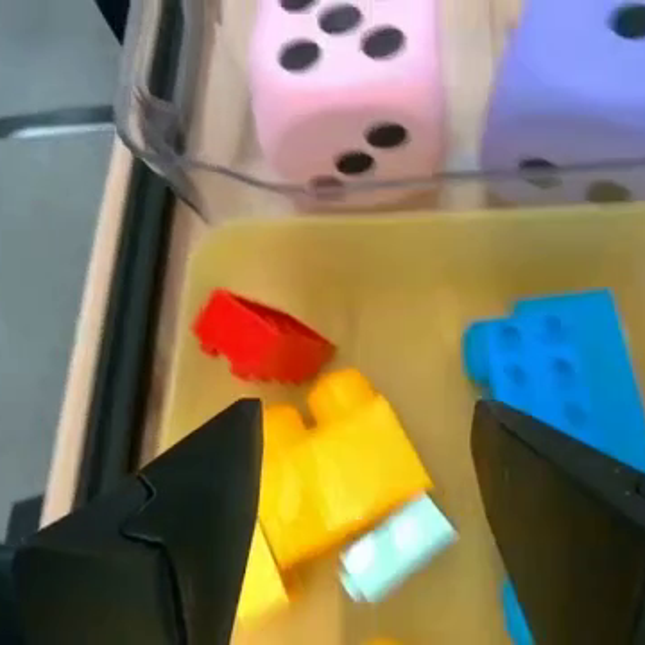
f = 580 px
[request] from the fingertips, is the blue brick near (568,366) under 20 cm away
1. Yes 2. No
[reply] 1. Yes
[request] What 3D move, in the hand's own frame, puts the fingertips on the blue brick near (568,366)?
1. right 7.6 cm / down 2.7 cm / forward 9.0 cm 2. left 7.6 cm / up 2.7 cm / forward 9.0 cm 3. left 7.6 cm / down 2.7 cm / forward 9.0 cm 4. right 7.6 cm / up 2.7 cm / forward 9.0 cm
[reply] 1. right 7.6 cm / down 2.7 cm / forward 9.0 cm
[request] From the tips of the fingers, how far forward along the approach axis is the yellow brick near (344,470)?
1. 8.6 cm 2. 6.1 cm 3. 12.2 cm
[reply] 1. 8.6 cm
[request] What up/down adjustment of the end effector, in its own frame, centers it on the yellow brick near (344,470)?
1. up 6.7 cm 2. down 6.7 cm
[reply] 2. down 6.7 cm
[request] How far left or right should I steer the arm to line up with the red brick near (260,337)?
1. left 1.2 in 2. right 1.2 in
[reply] 1. left 1.2 in
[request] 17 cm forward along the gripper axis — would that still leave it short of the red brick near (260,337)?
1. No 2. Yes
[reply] 1. No
